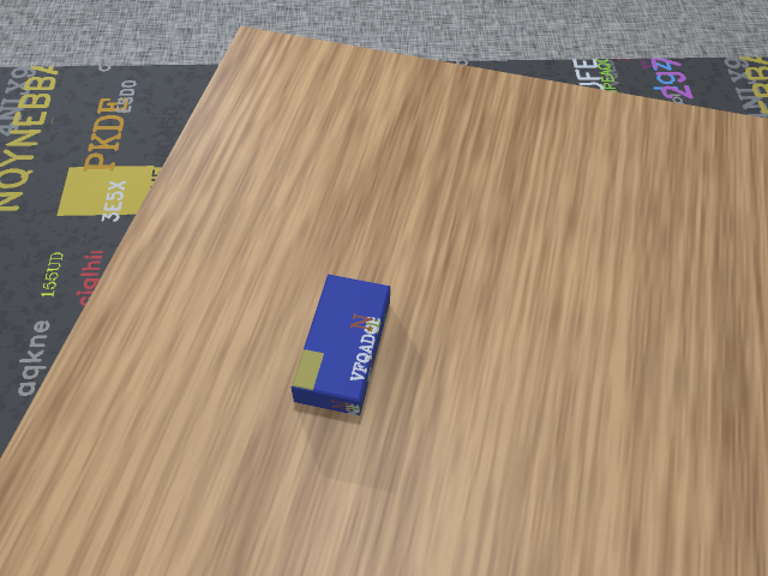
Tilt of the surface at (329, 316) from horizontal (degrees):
0
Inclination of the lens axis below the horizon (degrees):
56
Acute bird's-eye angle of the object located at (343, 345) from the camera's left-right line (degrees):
77
